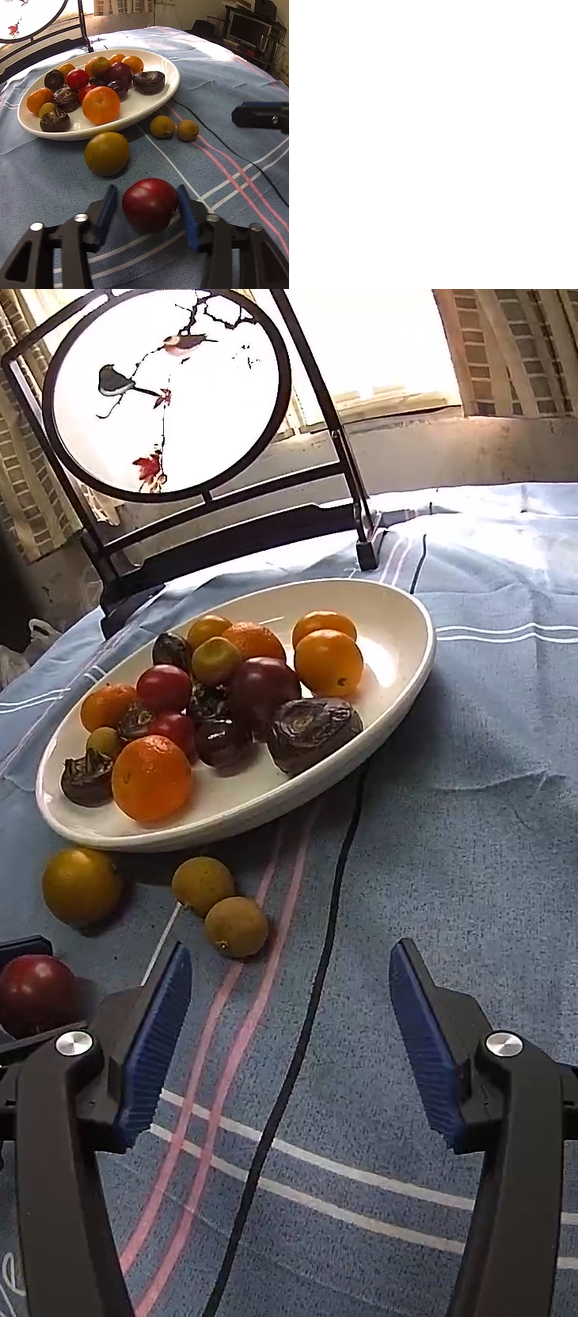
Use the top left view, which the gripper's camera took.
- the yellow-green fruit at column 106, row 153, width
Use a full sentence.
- A gripper closing on the yellow-green fruit at column 106, row 153 needs an opening of about 0.040 m.
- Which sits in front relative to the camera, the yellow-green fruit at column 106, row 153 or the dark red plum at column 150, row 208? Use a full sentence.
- In this photo, of the yellow-green fruit at column 106, row 153 and the dark red plum at column 150, row 208, the one closer to the camera is the dark red plum.
